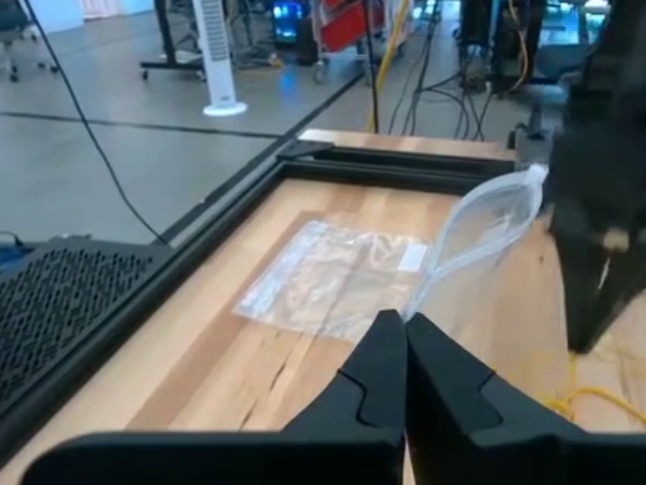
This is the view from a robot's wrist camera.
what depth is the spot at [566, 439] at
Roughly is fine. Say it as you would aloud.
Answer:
Four centimetres
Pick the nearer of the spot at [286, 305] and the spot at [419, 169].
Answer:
The spot at [286, 305]
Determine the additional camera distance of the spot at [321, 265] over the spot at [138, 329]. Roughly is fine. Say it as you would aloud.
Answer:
Six centimetres
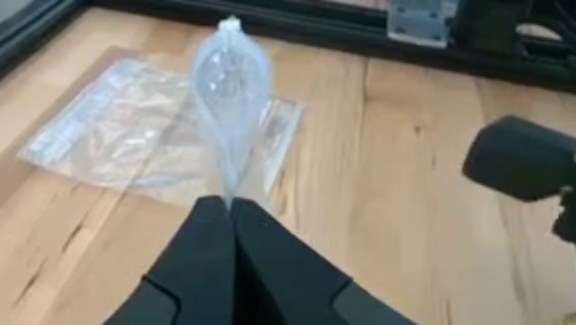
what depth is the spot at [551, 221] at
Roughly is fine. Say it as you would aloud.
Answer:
Forty-two centimetres
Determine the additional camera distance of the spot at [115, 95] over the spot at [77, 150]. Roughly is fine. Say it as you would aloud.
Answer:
Six centimetres
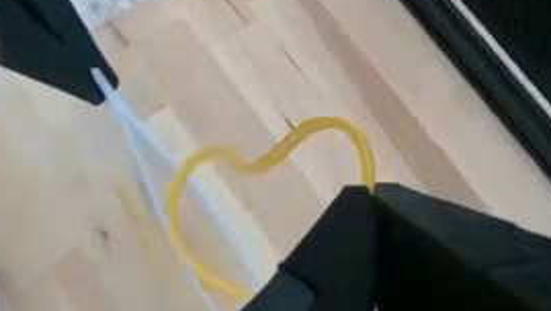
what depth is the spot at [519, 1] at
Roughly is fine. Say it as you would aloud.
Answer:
Sixty-eight centimetres
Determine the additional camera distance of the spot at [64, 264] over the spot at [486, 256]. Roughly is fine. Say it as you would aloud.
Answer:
Thirty centimetres
